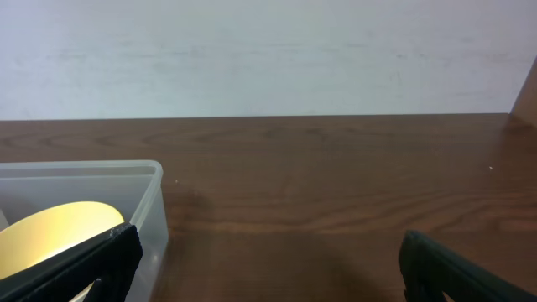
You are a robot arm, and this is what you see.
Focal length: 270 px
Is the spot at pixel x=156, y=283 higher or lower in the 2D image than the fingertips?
lower
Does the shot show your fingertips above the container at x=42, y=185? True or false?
false
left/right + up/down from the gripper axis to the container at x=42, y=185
left: 23.5 cm, down: 8.0 cm
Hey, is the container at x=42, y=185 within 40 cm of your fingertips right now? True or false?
true
